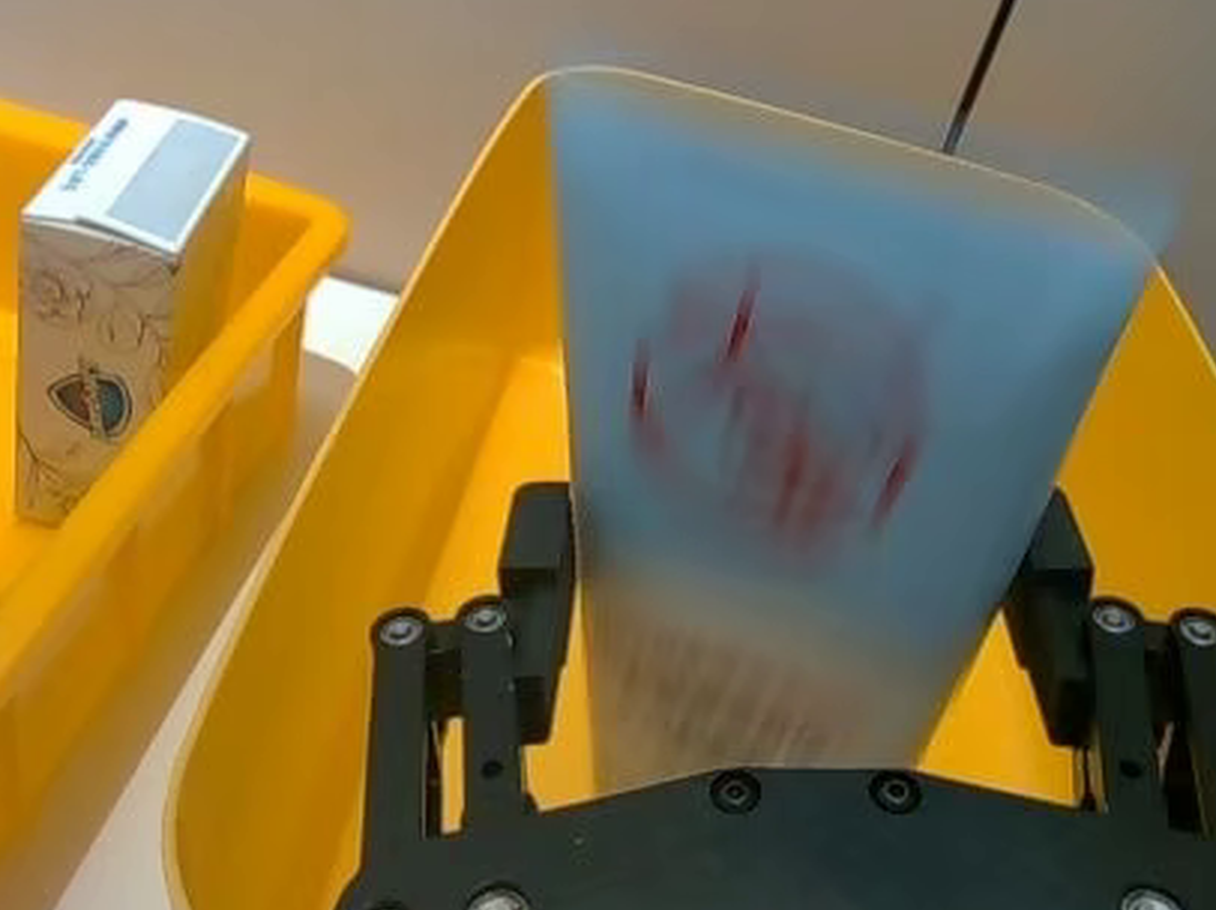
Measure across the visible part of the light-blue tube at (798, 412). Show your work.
Real span ≈ 6.8 cm
Edge pixels: (571, 430), (1094, 389)
Apparent span = sqrt((1094 - 571)^2 + (430 - 389)^2) = 525 px
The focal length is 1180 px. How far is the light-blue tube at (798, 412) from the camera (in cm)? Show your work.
Distance from the camera = focal length * real span / apparent span = 1180 * 6.8 / 525 = 15.3 cm
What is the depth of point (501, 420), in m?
0.38
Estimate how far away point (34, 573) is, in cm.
22.3
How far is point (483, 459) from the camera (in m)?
0.36
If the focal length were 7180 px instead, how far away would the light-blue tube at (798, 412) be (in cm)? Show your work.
Distance from the camera = focal length * real span / apparent span = 7180 * 6.8 / 525 = 93.0 cm
